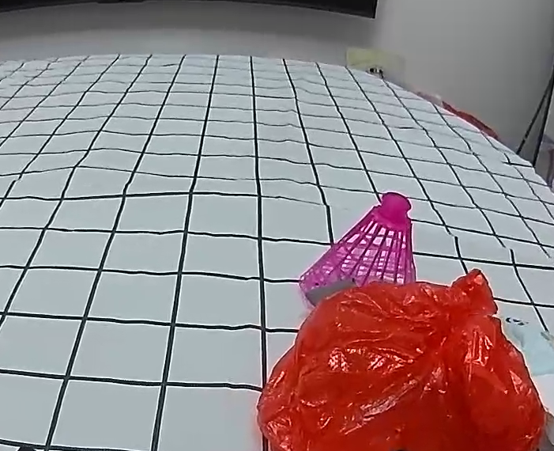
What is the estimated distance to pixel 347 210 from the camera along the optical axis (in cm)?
35.0

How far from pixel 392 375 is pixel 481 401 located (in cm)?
3.4

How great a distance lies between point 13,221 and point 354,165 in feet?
0.907

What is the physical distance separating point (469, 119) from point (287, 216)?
1.320 m

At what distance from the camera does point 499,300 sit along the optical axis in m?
0.294

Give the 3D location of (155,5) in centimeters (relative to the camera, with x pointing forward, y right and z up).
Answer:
(128.9, -32.7, 65.9)

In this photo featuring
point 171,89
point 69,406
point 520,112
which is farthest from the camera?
point 520,112

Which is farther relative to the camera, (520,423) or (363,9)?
(363,9)

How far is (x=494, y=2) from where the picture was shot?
1.309m

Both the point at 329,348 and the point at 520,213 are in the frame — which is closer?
the point at 329,348

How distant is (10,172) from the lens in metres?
0.352

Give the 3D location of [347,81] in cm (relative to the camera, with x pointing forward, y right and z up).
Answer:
(63.1, 9.6, 19.5)

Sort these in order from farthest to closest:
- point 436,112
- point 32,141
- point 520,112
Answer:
1. point 520,112
2. point 436,112
3. point 32,141

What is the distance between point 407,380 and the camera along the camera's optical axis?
0.156 m

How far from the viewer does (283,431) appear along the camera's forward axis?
171 millimetres

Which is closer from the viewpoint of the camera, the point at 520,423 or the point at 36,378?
the point at 520,423

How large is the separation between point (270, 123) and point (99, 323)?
0.291 metres

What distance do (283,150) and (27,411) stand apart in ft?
0.990

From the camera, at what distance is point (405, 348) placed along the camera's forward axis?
16.2 cm

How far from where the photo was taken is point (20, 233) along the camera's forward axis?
0.941 ft

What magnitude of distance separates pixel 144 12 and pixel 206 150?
3.621ft

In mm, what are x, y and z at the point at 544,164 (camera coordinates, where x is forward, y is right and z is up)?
(2576, 1594, 429)

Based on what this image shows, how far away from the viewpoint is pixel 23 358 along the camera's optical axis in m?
0.206
